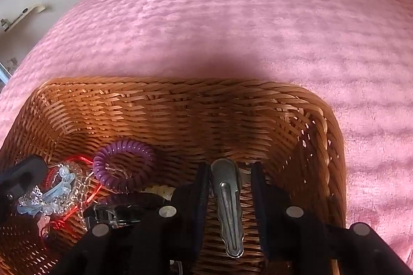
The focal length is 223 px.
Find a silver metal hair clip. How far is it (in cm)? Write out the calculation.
Location: (228, 206)
Endpoints: (217, 209), (242, 207)
Span in pixels = √((242 - 217)² + (209 - 207)²) = 25 px
Real span ≈ 1.3 cm
Distance from the camera = focal length × real span / span in pixels = 223 × 1.3 / 25 = 11.6 cm
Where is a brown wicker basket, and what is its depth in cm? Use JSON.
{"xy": [167, 102], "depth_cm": 15.5}
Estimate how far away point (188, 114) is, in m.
0.156
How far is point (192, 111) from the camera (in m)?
0.154
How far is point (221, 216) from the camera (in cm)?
11.0
